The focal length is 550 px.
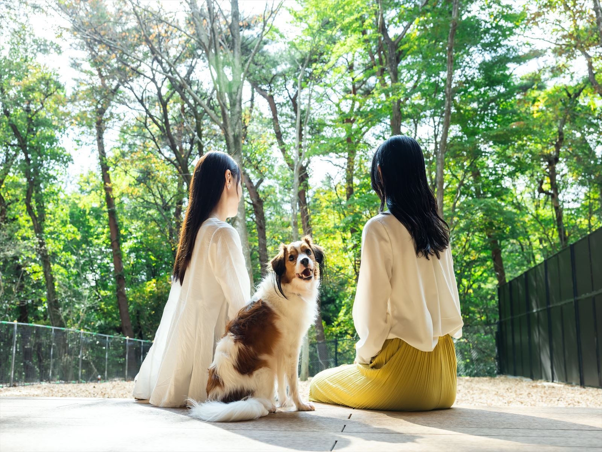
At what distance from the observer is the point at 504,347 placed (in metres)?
18.1

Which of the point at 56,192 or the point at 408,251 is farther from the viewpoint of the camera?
the point at 56,192

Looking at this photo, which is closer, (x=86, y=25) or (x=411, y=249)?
(x=411, y=249)

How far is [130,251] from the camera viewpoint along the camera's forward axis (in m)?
29.9

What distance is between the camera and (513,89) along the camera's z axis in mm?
16203

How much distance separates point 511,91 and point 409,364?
14.6 m

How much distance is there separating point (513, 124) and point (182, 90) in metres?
10.0

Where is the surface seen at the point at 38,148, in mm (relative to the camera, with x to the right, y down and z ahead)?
(-11368, -3349, 23812)

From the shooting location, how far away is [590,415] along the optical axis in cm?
339

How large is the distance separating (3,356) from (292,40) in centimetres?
1224

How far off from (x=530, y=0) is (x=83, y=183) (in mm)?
22786

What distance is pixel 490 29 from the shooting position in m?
15.2

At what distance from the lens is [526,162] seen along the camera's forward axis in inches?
696

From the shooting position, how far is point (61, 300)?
25266mm

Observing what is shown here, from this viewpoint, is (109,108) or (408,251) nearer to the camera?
(408,251)

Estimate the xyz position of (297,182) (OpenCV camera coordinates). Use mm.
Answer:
(-127, -1383, 17641)

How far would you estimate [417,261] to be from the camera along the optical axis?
3486 millimetres

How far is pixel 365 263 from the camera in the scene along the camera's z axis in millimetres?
3436

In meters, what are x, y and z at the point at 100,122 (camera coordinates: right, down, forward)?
(-7.82, -4.04, 21.41)

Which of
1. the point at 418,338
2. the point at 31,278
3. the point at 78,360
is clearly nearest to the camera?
the point at 418,338

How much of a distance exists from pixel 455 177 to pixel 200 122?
34.0ft

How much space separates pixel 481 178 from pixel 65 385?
45.6 ft

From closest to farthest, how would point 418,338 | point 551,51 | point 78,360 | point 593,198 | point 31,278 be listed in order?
point 418,338, point 551,51, point 78,360, point 593,198, point 31,278
